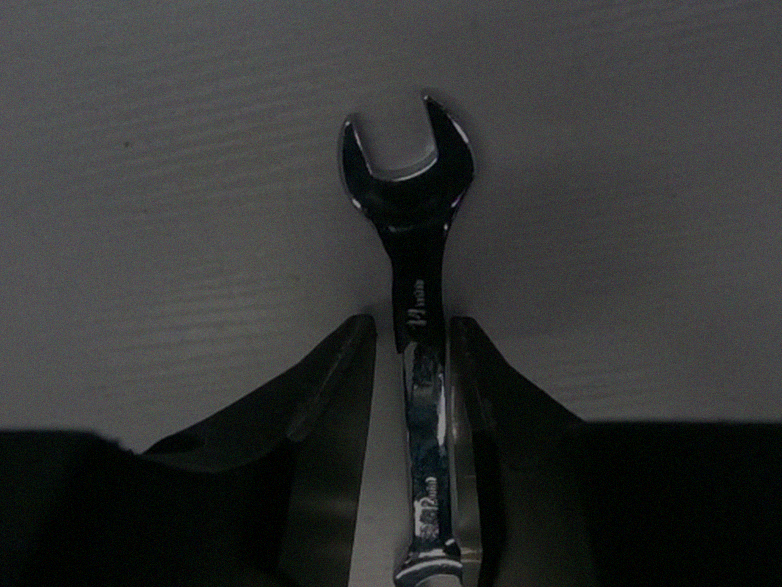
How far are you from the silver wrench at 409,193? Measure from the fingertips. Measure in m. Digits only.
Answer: 0.037
